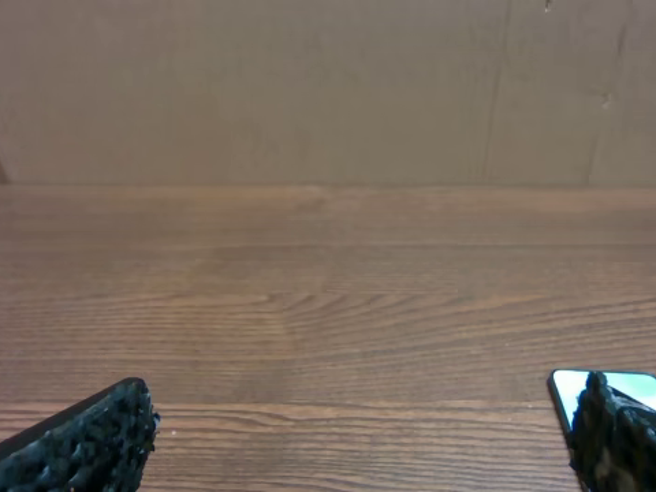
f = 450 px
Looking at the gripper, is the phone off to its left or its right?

right

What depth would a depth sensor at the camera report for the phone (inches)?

11.8

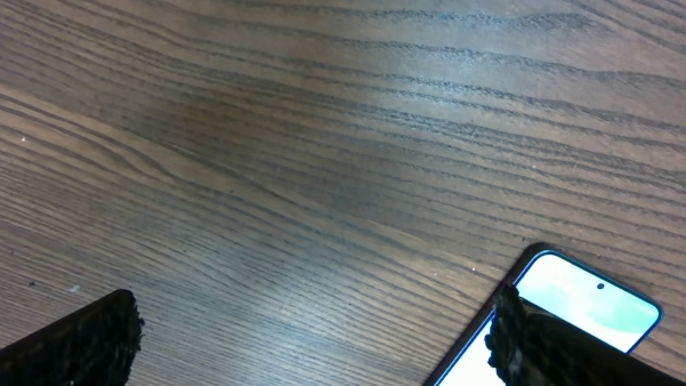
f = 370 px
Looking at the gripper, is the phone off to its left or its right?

right

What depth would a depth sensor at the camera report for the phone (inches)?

7.2

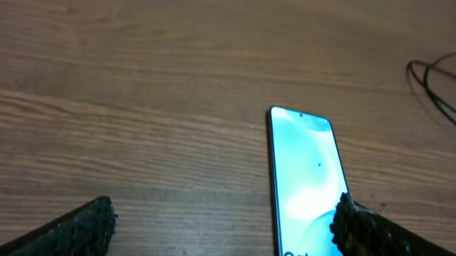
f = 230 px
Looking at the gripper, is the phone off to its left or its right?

right

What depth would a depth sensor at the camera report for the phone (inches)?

8.2

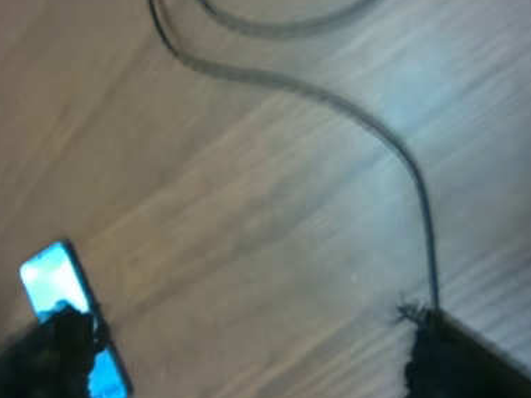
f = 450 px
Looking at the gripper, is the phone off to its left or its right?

left

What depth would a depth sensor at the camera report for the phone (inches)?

17.1

